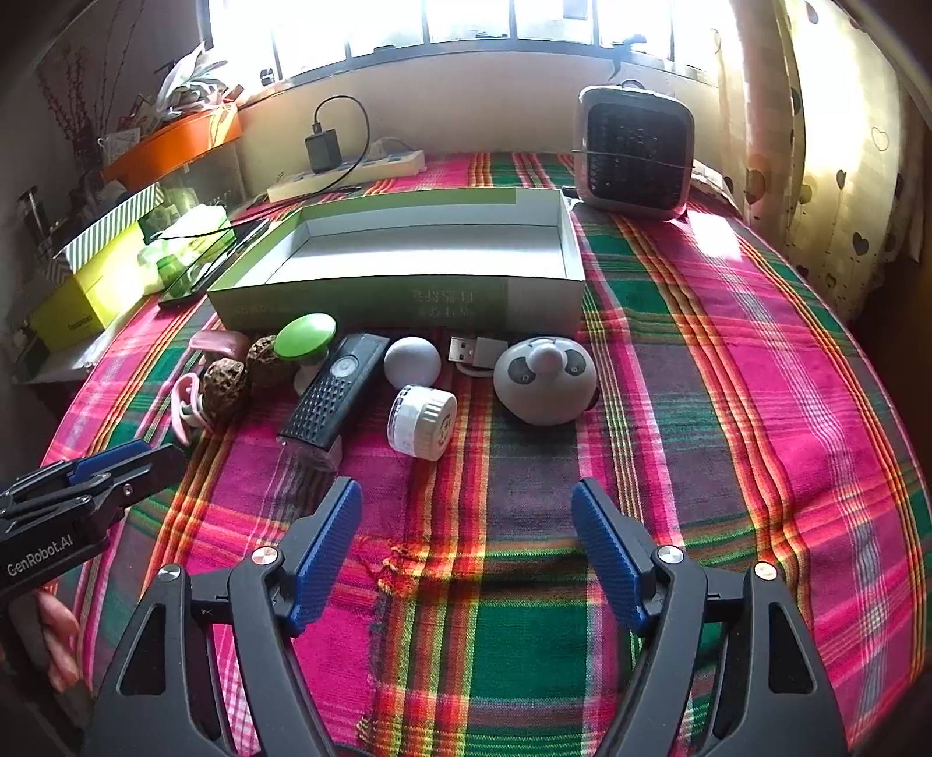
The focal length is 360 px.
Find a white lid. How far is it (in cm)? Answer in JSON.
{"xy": [422, 416], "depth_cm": 12.5}
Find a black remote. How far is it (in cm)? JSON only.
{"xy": [312, 430], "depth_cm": 12.9}
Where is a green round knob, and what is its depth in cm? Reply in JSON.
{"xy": [306, 338], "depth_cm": 15.6}
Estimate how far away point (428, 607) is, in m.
0.103
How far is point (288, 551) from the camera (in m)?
0.072
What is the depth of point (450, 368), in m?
0.175
